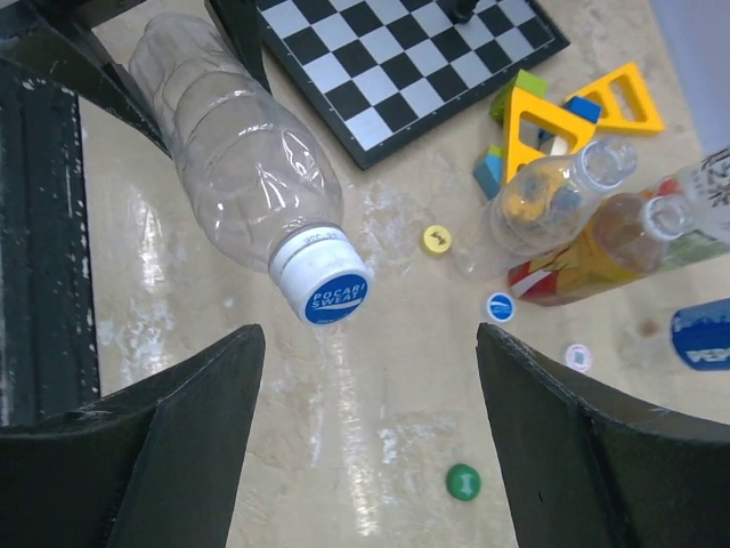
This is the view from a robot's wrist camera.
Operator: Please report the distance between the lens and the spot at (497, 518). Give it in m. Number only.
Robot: 0.404
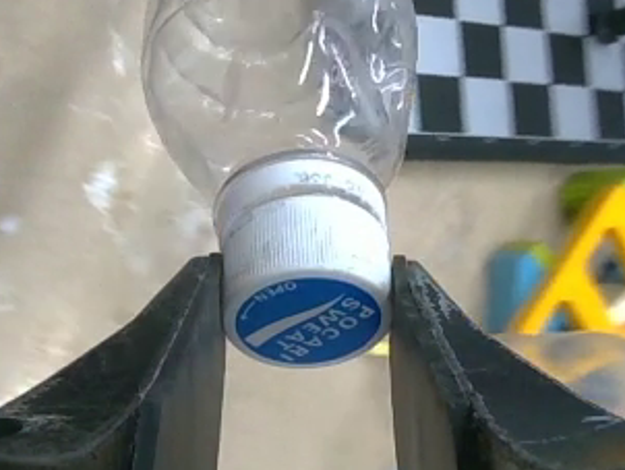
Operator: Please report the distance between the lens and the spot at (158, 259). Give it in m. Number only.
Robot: 0.412
